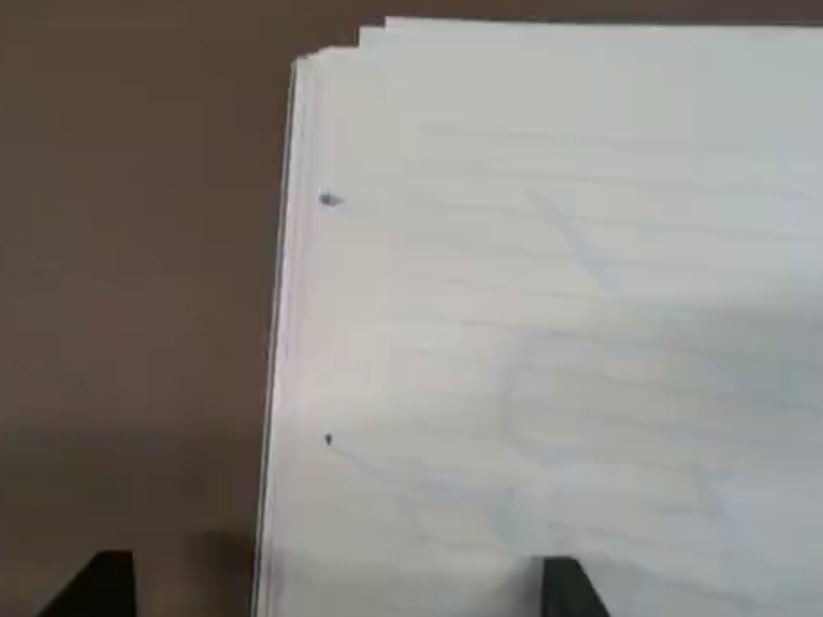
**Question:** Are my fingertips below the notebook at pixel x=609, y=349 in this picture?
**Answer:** Yes.

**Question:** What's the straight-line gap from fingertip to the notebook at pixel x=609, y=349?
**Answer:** 0.076 meters, roughly.

